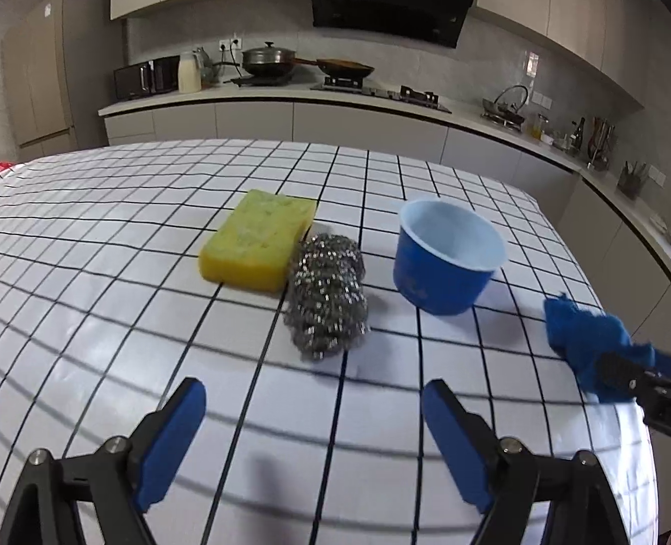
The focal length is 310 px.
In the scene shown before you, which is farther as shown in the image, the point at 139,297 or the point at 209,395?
the point at 139,297

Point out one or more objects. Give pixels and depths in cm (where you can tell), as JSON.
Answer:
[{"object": "steel wool scourer", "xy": [328, 303], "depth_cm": 15.7}, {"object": "hob", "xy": [345, 83], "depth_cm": 145.0}, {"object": "empty blue paper cup", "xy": [448, 258]}, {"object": "checked tablecloth", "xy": [120, 308], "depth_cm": 17.4}, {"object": "yellow sponge", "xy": [258, 242], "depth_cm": 20.5}]

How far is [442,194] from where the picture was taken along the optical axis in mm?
361

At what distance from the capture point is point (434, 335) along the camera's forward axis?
19.0 centimetres

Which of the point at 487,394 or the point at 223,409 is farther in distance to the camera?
the point at 487,394

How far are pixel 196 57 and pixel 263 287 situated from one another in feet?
5.582

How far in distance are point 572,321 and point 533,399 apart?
0.220 ft

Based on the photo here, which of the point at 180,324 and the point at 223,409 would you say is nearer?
the point at 223,409

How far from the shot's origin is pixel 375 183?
35.7cm

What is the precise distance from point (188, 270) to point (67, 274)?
0.409 feet

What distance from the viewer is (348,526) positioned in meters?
0.099

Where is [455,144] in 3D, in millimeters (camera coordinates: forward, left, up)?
(1354, -603, 642)

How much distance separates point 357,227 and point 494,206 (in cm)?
22.1

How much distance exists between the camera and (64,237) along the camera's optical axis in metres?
0.231

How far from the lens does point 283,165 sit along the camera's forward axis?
375 mm

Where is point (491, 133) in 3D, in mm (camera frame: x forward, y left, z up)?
(1286, -794, 709)

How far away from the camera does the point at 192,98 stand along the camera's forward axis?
4.310 ft

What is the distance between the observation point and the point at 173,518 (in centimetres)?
8.8
